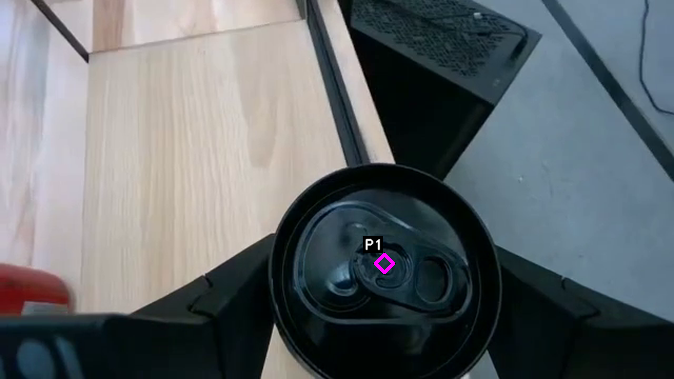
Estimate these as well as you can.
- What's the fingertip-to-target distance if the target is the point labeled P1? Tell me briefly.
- My estimate: 3.7 centimeters.
